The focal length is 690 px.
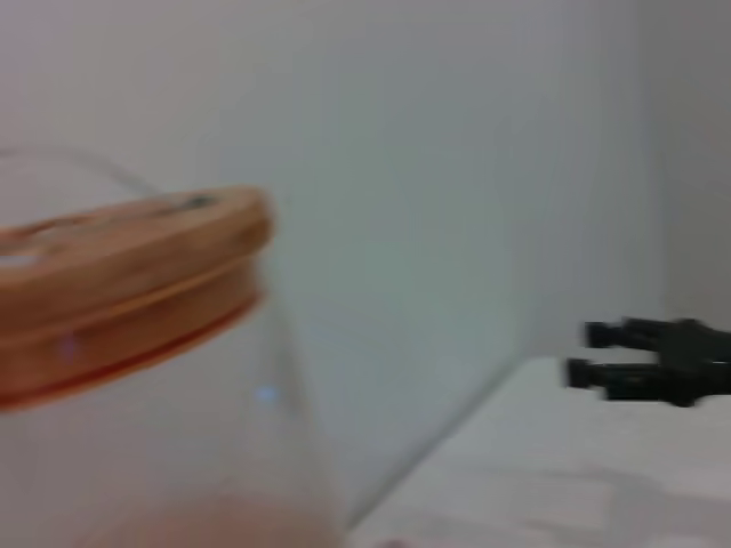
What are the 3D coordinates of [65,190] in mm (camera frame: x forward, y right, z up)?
(390, -162, 48)

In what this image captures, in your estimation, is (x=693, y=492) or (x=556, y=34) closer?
(x=693, y=492)

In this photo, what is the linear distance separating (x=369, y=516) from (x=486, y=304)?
0.857 feet

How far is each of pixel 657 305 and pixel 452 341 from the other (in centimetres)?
57.1

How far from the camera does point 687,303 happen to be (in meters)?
1.08

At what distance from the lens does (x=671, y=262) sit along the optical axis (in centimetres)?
106.9

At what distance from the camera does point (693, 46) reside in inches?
37.10

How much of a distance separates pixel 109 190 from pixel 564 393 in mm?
483

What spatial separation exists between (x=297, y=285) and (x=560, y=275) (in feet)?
1.47

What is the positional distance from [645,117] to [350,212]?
651 mm

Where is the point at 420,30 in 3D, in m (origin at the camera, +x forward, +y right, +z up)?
(0.634, 0.058, 0.224)

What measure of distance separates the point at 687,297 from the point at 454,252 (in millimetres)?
572

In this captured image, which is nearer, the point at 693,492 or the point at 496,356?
the point at 693,492

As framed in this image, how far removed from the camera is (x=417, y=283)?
2.071 feet

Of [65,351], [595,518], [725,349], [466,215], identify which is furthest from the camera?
[466,215]

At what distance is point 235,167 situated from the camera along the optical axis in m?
0.48

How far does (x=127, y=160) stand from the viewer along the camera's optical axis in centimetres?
41.9

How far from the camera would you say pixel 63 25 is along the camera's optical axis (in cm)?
38.9

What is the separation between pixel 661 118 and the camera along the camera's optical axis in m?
1.00

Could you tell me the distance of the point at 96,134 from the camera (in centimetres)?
40.5

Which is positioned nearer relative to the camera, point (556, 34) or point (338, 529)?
point (338, 529)

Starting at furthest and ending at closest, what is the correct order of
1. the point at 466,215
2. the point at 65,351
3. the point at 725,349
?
1. the point at 466,215
2. the point at 725,349
3. the point at 65,351

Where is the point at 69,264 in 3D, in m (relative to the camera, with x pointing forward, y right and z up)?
(0.153, -0.063, 0.003)
